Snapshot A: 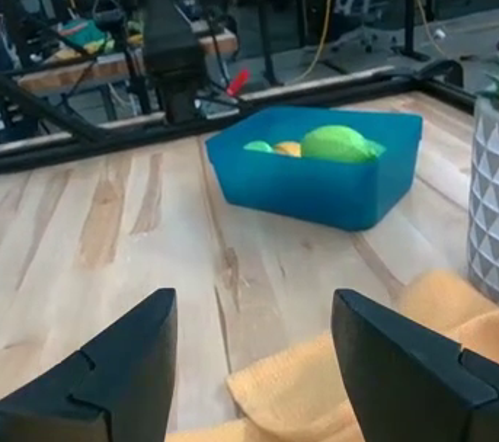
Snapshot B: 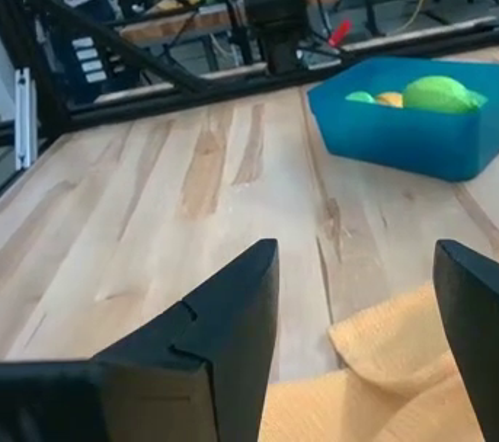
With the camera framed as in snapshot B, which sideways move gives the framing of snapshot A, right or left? right
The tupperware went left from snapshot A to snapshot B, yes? no
